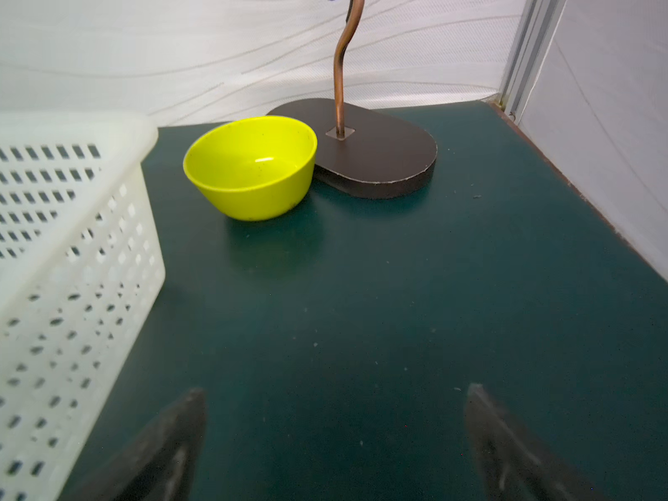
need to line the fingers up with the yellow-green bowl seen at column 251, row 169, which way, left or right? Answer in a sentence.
With the gripper as reference, the yellow-green bowl seen at column 251, row 169 sits to the left.
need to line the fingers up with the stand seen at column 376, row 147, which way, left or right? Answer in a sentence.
With the gripper as reference, the stand seen at column 376, row 147 sits to the right.
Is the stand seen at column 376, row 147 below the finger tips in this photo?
No.
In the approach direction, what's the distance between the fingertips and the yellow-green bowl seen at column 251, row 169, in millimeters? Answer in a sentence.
The along-axis distance from the fingertips to the yellow-green bowl seen at column 251, row 169 works out to 236 millimeters.
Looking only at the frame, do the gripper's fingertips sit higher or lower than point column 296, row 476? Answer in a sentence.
The gripper's fingertips are higher in the frame.
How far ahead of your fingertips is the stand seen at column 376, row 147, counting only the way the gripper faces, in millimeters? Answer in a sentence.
Looking down the gripper's axis, the fingertips are behind the stand seen at column 376, row 147 by 255 millimeters.
